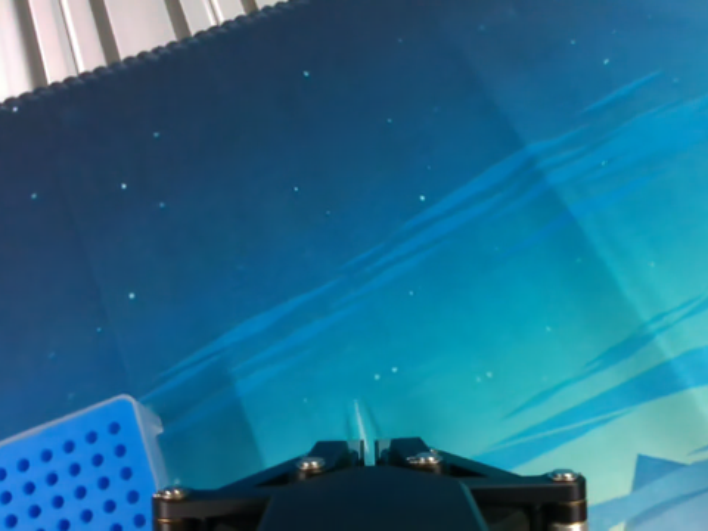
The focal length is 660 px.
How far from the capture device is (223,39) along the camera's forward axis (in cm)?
37.0

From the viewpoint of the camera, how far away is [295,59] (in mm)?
364

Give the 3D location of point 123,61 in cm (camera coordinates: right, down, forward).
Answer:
(-12.4, -11.0, 36.7)

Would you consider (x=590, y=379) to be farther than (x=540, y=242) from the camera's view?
No

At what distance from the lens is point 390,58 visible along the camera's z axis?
36.2 centimetres

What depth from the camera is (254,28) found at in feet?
1.222

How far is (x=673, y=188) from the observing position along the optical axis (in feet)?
1.077

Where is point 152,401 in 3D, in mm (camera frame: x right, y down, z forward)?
(-89, 60, 298)

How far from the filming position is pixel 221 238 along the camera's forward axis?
32.6cm

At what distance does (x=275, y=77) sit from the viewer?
1.181 feet

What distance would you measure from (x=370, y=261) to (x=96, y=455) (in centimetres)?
14.3

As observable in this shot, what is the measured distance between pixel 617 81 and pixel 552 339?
5.89 inches

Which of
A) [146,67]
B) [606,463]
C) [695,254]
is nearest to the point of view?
[606,463]

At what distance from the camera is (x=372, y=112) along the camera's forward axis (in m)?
0.350

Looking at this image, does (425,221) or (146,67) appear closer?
(425,221)

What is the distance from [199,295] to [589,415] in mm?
185

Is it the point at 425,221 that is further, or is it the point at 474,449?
the point at 425,221

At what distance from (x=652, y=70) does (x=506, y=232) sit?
5.03 inches

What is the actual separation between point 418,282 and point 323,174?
0.074 meters

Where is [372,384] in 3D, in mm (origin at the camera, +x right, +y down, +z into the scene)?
(8, 53, 297)

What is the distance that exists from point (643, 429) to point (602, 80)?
183 millimetres

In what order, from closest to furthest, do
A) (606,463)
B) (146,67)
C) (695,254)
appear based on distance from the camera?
(606,463) < (695,254) < (146,67)

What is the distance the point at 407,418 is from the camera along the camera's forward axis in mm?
291
